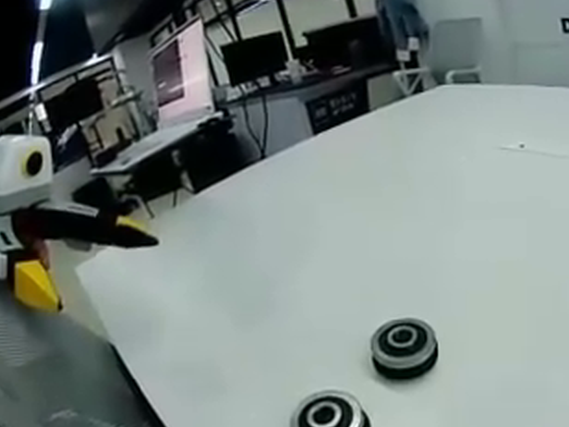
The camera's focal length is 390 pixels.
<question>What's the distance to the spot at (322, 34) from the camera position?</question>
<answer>335.8 centimetres</answer>
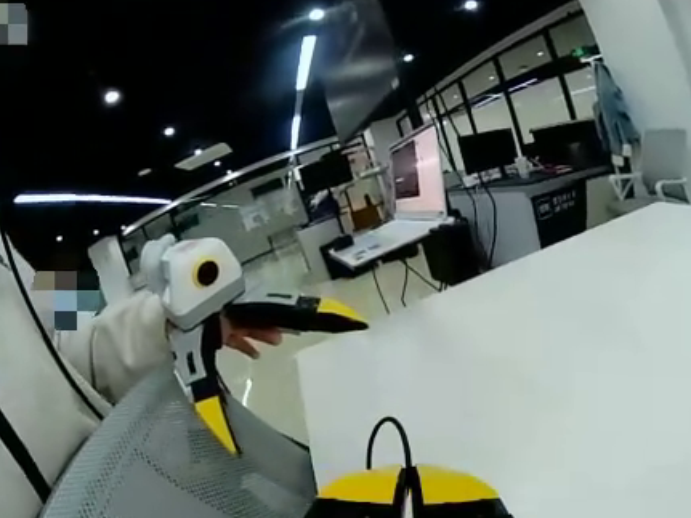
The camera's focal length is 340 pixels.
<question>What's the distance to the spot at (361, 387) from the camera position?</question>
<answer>43.7 centimetres</answer>
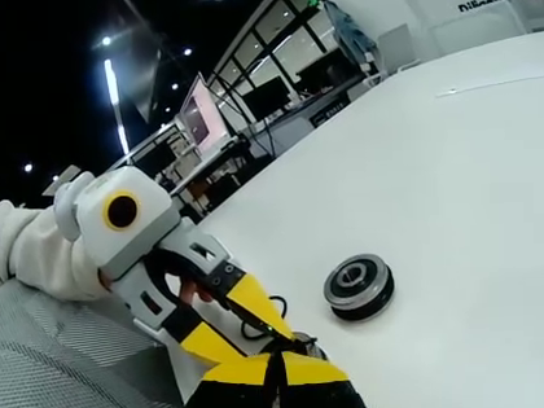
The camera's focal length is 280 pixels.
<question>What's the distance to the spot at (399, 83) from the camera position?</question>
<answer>75.2 centimetres</answer>
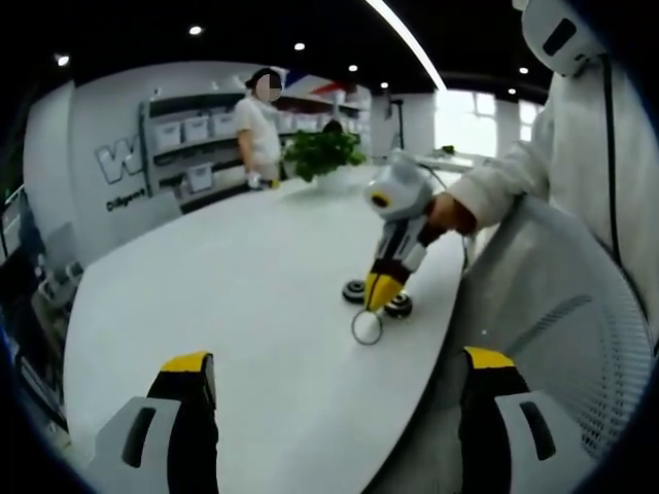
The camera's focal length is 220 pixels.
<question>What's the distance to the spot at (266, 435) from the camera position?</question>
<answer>14.8 centimetres</answer>
